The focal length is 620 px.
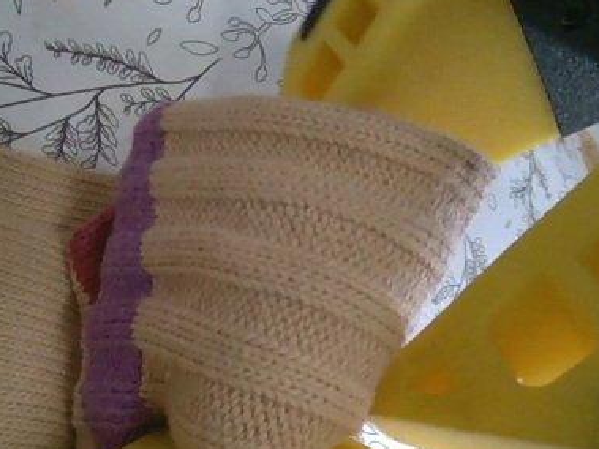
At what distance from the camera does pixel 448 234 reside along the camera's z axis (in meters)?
0.083

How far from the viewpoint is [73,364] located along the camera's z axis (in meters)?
0.099

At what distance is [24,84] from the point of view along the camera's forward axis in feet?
0.373

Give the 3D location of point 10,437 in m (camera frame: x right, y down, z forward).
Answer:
(-0.044, 0.032, 0.088)

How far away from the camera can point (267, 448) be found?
0.226ft

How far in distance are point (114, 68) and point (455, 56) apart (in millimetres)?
69

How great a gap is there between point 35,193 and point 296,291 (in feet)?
0.189

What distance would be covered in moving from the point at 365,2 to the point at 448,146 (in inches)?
1.75

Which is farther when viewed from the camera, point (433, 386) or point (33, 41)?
point (33, 41)

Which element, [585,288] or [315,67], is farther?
[315,67]

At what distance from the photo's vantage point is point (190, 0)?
0.500 ft

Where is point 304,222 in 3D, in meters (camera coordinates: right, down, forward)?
(0.000, 0.000, 0.077)

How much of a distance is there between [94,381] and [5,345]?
0.018 m

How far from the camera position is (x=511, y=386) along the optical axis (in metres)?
0.070

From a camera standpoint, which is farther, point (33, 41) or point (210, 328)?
point (33, 41)

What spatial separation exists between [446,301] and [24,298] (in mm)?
132

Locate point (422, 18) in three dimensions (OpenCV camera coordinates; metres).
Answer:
(0.020, -0.034, 0.105)

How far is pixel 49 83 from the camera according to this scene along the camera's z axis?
0.386ft

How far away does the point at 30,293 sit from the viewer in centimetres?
9.8

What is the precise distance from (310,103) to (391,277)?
0.024 m

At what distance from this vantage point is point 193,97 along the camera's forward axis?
14.4cm
